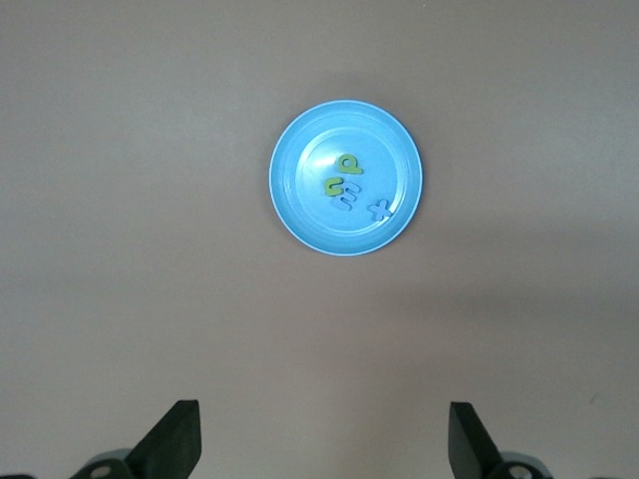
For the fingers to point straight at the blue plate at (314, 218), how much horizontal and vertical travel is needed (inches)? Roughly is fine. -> left: 2, then up: 4
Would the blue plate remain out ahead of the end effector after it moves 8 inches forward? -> Yes.
